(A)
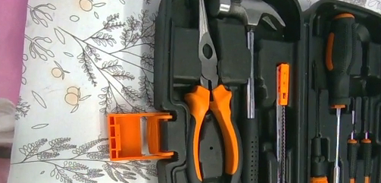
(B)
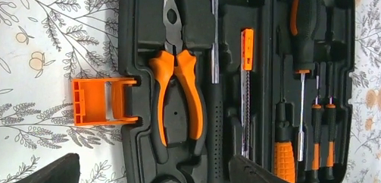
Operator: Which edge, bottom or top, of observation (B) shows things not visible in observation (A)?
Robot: bottom
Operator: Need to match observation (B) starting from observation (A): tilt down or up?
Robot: down
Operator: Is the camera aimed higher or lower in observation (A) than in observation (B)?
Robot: higher
